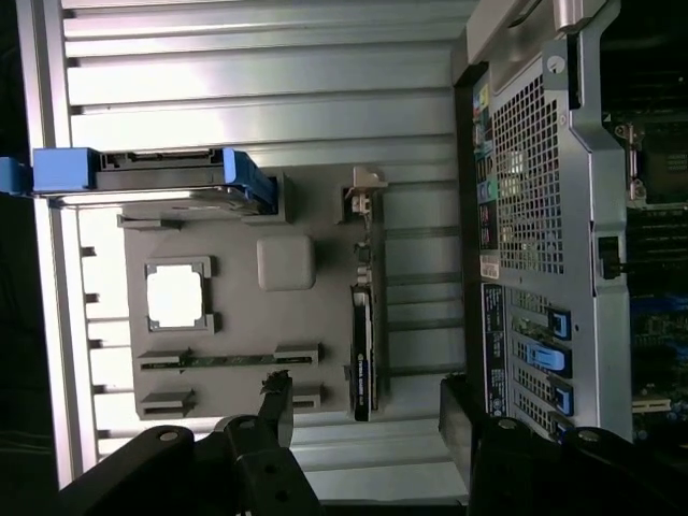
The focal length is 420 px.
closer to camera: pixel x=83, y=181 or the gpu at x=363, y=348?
Pixel x=83, y=181

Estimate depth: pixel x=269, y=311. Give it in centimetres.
35.9 centimetres

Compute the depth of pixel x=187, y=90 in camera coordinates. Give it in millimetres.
357 millimetres

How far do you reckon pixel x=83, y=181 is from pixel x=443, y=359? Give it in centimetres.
29.7 centimetres

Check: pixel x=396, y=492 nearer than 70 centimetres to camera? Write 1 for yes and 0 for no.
1

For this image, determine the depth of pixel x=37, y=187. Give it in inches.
7.8 inches

